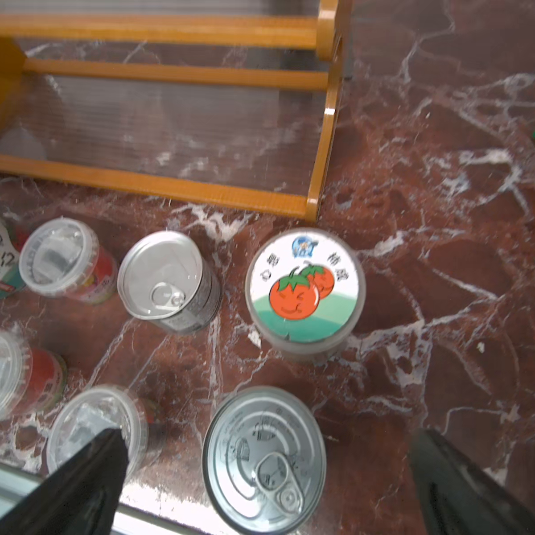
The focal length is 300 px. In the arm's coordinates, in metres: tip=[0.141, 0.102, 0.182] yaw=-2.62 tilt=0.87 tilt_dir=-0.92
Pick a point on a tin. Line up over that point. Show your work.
Tin: at (263, 450)
Where the gripper would land: (292, 423)
Offset right in the picture ~ -0.018 m
Offset up in the picture ~ -0.014 m
Picture right, in the arm's axes = (cos(yaw), sin(yaw)) = (cos(-2.62), sin(-2.62)) = (-0.867, -0.498)
Picture up, in the arm's axes = (-sin(yaw), cos(yaw)) = (0.498, -0.867)
Move = offset right * picture right + offset up * picture up = -0.018 * (-0.867, -0.498) + (-0.014) * (0.498, -0.867) = (0.009, 0.021) m
New position = tip + move = (0.141, 0.102) + (0.009, 0.021) = (0.150, 0.123) m
Length of the move = sqrt(0.009**2 + 0.021**2) = 0.023 m
Lined up already (within 0.02 m)? 0.023 >= 0.02, so no
